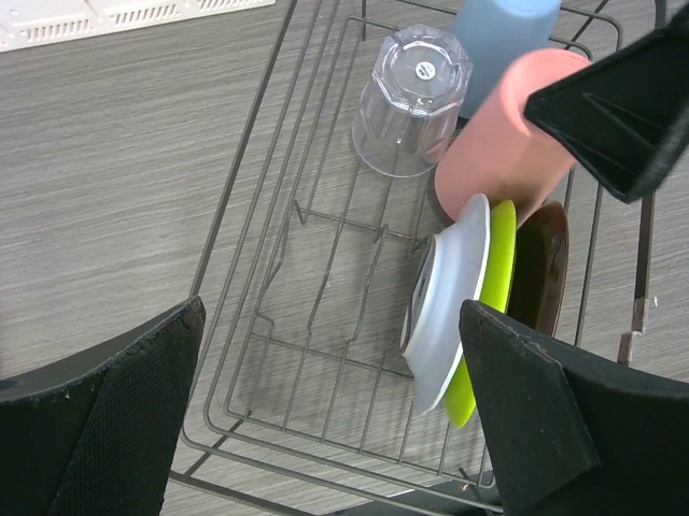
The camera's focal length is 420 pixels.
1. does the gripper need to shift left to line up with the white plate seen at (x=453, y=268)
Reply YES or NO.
NO.
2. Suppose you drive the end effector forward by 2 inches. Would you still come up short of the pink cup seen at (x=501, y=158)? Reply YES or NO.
YES.
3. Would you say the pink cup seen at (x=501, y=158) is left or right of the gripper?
right
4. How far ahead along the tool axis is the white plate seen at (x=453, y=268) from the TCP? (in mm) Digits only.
66
